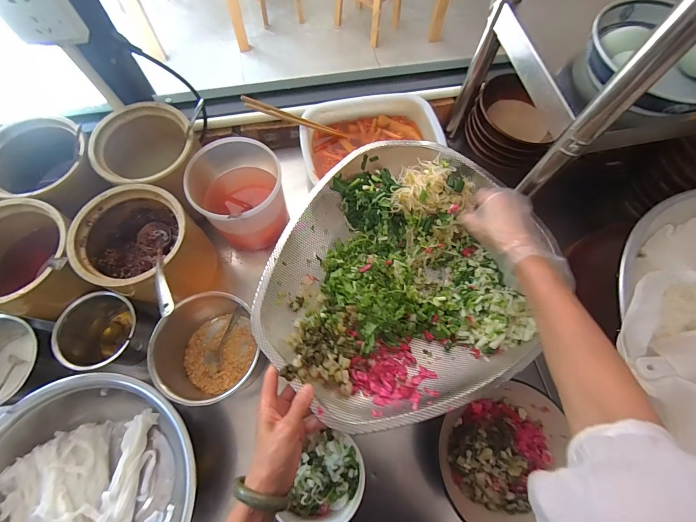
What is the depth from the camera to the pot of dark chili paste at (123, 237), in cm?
53.4
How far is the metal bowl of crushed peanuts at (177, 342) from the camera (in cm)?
51.9
